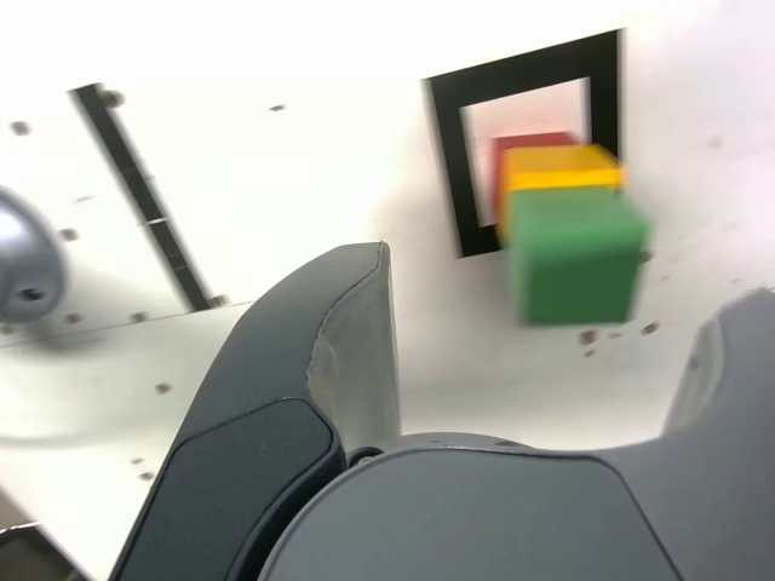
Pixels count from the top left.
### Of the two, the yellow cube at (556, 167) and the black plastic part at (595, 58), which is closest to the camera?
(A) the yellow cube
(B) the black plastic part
A

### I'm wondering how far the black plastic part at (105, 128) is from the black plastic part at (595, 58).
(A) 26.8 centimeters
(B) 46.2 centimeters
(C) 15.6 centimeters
A

